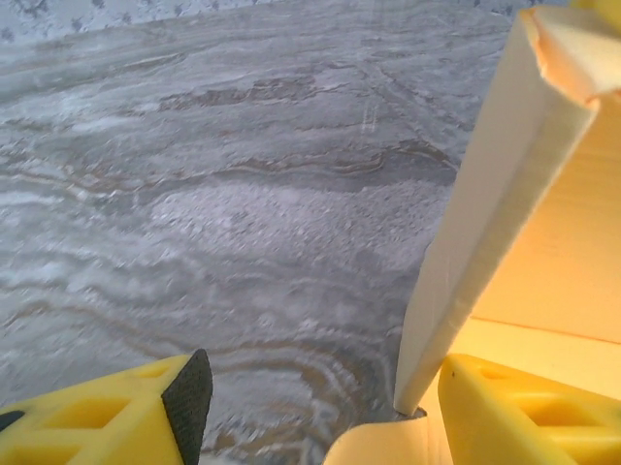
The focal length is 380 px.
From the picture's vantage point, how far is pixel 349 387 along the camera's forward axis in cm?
11.9

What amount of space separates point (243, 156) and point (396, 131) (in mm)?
101

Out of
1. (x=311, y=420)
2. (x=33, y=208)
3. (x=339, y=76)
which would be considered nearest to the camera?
(x=311, y=420)

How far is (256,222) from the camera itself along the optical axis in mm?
175

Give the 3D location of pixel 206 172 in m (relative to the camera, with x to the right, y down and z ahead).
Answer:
(-0.058, -0.032, 0.202)

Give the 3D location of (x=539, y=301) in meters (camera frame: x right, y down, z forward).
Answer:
(0.076, 0.023, 0.128)

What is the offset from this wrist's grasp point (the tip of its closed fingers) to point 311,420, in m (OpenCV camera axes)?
(-0.002, 0.020, 0.018)

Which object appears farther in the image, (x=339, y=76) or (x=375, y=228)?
(x=339, y=76)

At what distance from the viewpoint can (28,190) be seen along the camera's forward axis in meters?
0.18

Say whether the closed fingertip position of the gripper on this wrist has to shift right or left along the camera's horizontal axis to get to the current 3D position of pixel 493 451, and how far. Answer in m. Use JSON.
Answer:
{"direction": "right", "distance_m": 0.029}

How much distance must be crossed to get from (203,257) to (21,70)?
0.26 m

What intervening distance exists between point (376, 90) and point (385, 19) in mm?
223

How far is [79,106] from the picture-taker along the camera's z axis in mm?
252

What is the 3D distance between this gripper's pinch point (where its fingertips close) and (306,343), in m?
0.04

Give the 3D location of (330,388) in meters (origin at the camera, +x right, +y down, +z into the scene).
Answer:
(0.005, 0.049, 0.119)

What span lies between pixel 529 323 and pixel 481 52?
33.7 centimetres

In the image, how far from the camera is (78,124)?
0.764 feet

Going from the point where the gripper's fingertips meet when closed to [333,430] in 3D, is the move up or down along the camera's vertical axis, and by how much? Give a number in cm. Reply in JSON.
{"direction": "down", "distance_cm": 2.2}

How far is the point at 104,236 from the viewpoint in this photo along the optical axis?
163 mm

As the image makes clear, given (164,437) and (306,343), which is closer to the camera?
(164,437)

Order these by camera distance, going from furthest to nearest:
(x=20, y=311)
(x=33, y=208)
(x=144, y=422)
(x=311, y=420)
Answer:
(x=33, y=208), (x=20, y=311), (x=311, y=420), (x=144, y=422)

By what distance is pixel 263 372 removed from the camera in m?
0.12

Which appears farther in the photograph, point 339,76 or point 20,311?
point 339,76

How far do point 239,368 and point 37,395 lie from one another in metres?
0.06

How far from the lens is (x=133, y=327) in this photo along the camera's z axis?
0.13 metres

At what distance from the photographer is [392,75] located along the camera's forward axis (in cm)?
32.0

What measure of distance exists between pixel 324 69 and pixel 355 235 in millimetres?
206
